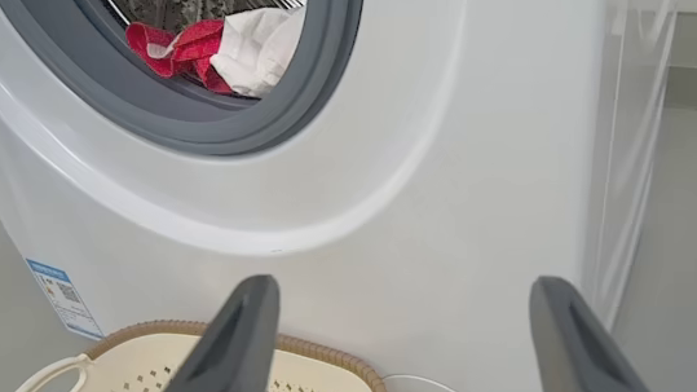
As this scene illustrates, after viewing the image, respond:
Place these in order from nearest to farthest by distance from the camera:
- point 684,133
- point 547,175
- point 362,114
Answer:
point 547,175
point 362,114
point 684,133

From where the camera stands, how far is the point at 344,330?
483 millimetres

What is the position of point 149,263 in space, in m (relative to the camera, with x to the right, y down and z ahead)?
(-0.174, 0.059, 0.562)

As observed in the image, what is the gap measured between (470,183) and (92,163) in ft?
1.135

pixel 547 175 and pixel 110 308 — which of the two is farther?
pixel 110 308

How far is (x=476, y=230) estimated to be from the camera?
36.5 cm

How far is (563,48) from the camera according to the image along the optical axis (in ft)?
0.919

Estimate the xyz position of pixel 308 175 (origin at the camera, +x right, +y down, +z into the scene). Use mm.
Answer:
(-28, -14, 431)

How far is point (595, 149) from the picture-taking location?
306 mm

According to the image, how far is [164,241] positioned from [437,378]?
246mm

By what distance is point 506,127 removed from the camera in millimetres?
316

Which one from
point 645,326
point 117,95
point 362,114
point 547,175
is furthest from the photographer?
point 645,326

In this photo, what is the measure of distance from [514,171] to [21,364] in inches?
25.86

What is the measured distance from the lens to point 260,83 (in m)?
0.464

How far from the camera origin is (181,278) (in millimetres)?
549

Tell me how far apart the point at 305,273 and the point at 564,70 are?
0.248 meters

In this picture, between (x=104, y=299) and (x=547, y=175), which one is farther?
(x=104, y=299)

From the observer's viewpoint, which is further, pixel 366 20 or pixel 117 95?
pixel 117 95

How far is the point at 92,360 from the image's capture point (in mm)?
540

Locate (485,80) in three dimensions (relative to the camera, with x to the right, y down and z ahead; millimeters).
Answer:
(67, -57, 308)

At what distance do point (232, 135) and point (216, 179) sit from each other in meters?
0.052

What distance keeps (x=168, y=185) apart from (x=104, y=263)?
0.465ft

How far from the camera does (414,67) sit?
34.0cm
